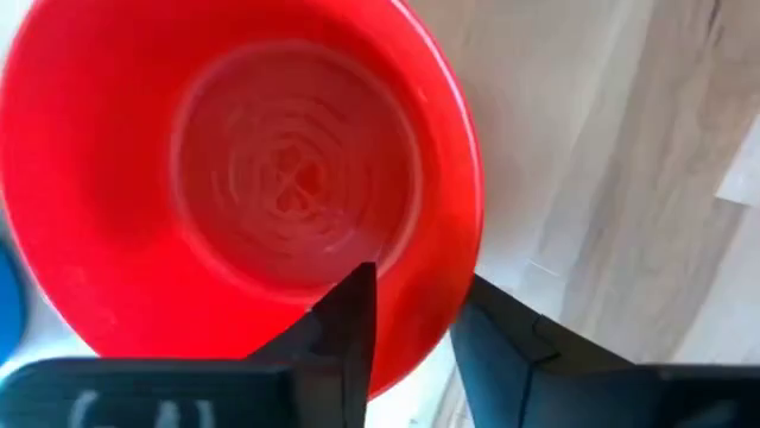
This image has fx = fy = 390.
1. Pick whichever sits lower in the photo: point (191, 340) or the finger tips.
In the photo, point (191, 340) appears lower than the finger tips.
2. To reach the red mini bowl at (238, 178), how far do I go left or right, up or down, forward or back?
In gripper coordinates, the offset from the fingertips to the red mini bowl at (238, 178) is 6.0 centimetres left, 2.2 centimetres up and 3.3 centimetres forward.
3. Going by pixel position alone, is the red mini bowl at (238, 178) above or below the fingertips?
The red mini bowl at (238, 178) appears above the fingertips in the picture.
